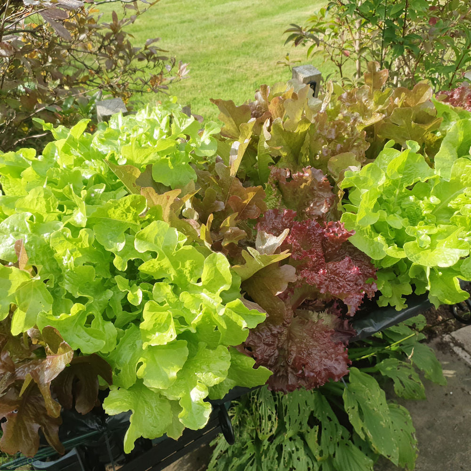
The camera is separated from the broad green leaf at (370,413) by 1134 mm.
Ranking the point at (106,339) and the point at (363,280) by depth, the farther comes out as the point at (363,280).
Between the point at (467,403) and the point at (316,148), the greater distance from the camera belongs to the point at (467,403).
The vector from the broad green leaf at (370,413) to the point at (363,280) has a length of 381 mm.
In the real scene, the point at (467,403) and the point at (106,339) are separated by 910 mm, point to point.
